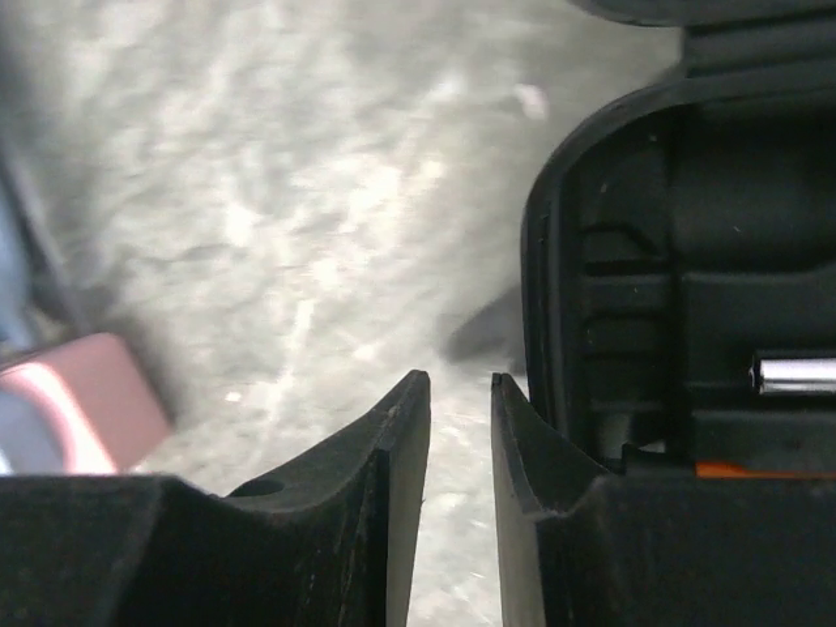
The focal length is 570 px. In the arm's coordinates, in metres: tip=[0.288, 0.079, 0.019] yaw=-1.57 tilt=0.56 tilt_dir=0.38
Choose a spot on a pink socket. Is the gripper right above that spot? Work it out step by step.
Pink socket: pixel (80, 379)
Going straight down, the gripper lands at: (470, 362)
Error right in the image ≈ -0.111 m
Error up in the image ≈ -0.007 m
Image right, in the arm's axes = (cos(yaw), sin(yaw)) = (cos(-1.57), sin(-1.57)) = (0.001, -1.000)
Image up, in the arm's axes = (-sin(yaw), cos(yaw)) = (1.000, 0.001)
Move = error right * image right + error up * image up = -0.111 * (0.001, -1.000) + (-0.007) * (1.000, 0.001) = (-0.007, 0.111) m
Goal = tip + move = (0.288, 0.079) + (-0.007, 0.111) = (0.281, 0.190) m
Length of the move = sqrt((-0.007)^2 + 0.111^2) = 0.111 m
Lined up (within 0.02 m)? 0.111 >= 0.02, so no
